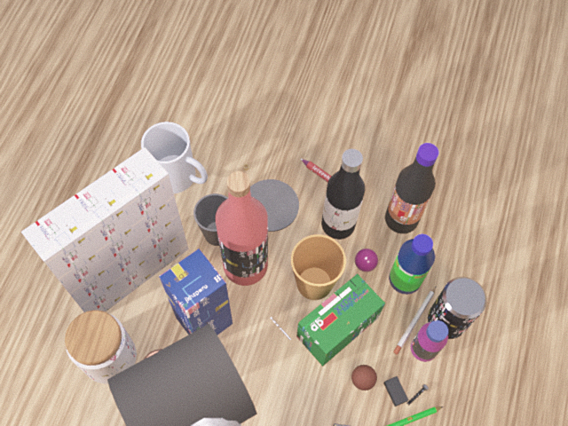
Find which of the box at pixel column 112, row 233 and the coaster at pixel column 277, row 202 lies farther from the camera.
coaster
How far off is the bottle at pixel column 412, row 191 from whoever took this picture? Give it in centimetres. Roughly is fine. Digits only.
110
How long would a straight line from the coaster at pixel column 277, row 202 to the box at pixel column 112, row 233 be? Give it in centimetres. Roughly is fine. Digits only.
35
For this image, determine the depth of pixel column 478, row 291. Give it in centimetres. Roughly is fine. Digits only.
106
